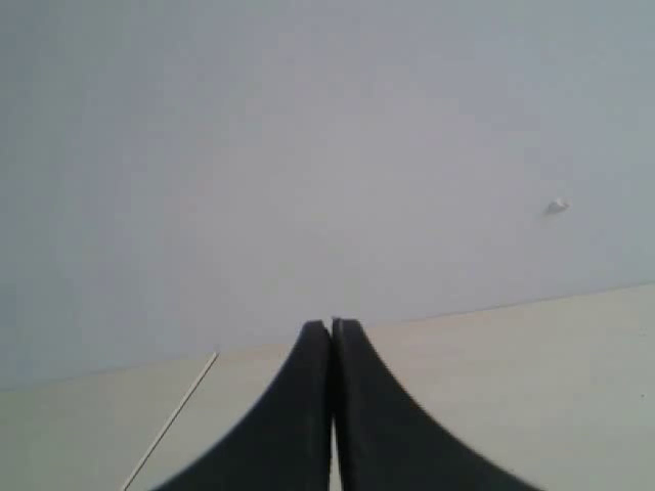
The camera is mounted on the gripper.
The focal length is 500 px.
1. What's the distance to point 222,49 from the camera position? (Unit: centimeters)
59.0 cm
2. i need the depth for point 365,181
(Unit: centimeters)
63.2 cm
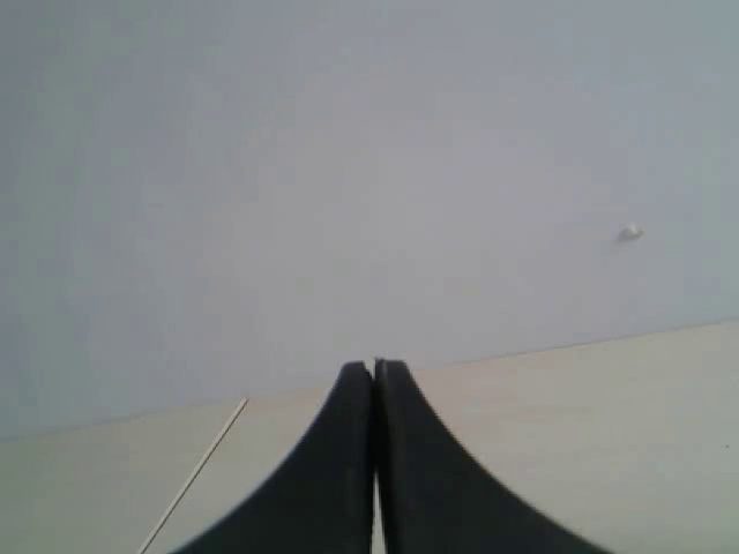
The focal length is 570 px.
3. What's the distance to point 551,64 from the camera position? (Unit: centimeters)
56.2 cm
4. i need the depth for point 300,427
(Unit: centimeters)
66.9 cm
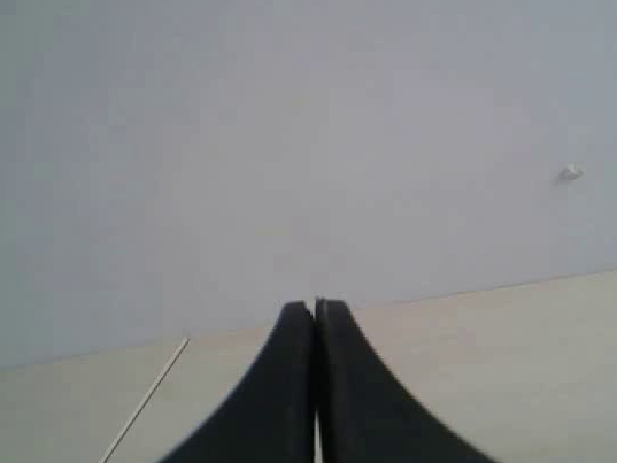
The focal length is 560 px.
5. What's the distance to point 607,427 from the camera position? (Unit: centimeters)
44.9 cm
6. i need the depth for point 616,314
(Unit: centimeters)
59.1 cm
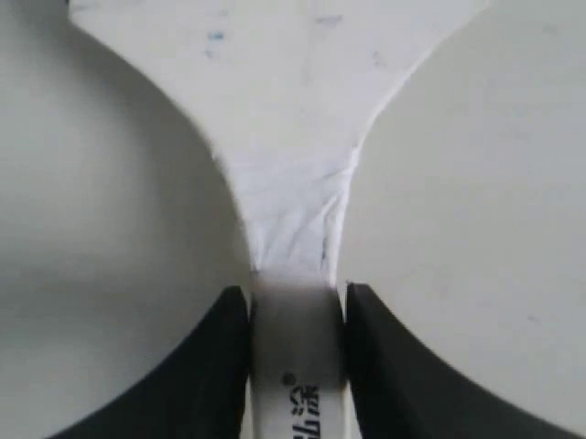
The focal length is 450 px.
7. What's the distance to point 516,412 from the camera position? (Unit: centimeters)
6.3 cm
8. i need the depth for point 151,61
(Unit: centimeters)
10.1 cm
